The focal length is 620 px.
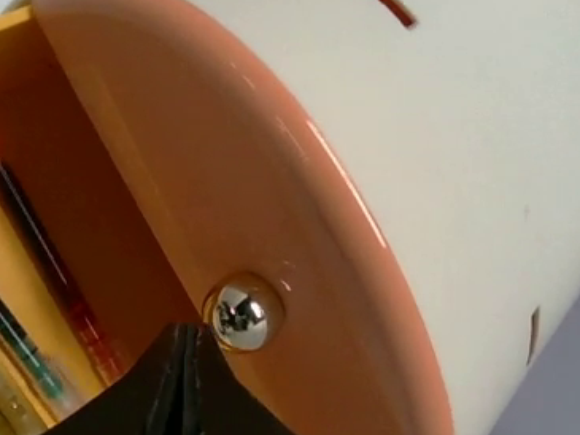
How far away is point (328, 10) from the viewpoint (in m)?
0.172

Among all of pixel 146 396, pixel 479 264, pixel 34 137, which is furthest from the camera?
pixel 34 137

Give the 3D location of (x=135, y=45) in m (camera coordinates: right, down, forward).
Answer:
(-0.041, -0.045, 0.164)

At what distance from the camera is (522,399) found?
1.659 feet

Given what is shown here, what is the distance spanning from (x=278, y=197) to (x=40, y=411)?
94mm

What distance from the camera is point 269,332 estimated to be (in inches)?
6.76

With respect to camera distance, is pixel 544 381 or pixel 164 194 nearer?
pixel 164 194

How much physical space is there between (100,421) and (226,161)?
0.089 m

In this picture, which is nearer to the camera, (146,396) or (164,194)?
(146,396)

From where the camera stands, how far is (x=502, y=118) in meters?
0.192

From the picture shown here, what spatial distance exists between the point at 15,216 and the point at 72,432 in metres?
0.176

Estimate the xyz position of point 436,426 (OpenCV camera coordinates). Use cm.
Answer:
(3.7, 5.4, 16.1)

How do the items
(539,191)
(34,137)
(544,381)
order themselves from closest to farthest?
(539,191)
(34,137)
(544,381)

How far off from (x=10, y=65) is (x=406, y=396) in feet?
0.567

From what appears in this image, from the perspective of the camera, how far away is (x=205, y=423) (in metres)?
0.083

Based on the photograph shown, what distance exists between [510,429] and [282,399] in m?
0.402

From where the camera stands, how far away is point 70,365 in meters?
0.238

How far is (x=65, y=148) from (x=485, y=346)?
0.176 m

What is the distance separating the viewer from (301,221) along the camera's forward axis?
0.507 ft

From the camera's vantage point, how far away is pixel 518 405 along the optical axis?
1.675ft

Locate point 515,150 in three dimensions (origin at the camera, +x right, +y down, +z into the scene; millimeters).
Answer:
(65, -19, 193)

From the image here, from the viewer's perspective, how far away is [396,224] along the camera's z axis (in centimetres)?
15.1

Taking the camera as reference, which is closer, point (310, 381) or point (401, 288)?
point (401, 288)
